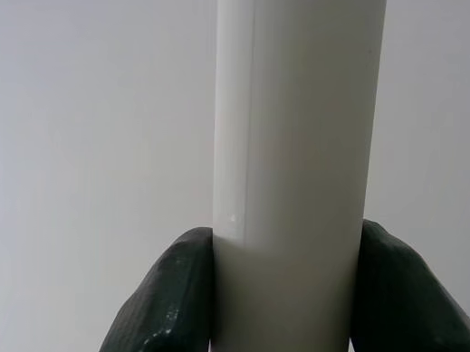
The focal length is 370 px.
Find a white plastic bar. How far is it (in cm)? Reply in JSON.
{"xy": [298, 57], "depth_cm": 6.6}
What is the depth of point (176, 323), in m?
0.060
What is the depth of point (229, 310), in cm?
7.8
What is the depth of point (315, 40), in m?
0.065
